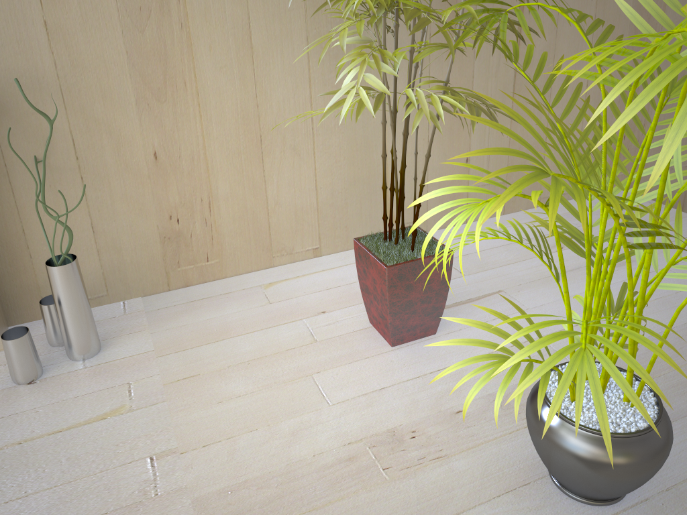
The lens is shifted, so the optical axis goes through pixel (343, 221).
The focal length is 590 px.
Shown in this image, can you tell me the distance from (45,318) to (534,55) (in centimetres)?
188

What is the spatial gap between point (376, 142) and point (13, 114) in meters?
1.12

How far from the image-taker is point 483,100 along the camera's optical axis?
138cm

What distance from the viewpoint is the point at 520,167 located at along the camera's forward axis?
2.28 feet

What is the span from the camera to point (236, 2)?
1.74 metres

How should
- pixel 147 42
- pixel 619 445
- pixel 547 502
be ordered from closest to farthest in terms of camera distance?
pixel 619 445 → pixel 547 502 → pixel 147 42

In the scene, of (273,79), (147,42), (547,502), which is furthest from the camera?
(273,79)

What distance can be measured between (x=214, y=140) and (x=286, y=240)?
442 mm

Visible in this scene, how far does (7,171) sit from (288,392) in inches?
39.0

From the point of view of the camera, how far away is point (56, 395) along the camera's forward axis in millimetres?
1495

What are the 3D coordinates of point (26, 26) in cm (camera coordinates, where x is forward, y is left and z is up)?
(155, 83, 51)

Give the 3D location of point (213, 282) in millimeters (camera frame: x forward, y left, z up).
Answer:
(2004, 438, -205)

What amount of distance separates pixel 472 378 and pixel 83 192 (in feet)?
3.54

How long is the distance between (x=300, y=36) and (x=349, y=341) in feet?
3.09

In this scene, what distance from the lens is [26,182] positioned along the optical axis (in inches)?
66.1

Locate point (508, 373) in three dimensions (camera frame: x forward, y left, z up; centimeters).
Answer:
(101, -28, -26)

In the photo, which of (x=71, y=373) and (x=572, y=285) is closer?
(x=71, y=373)

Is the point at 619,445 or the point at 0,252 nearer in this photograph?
the point at 619,445

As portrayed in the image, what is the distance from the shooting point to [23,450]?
1.32 meters

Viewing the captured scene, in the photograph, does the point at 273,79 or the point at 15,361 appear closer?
the point at 15,361

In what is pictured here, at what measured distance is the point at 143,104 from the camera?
173cm

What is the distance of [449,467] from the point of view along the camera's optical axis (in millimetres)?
1233

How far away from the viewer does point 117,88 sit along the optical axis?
169cm
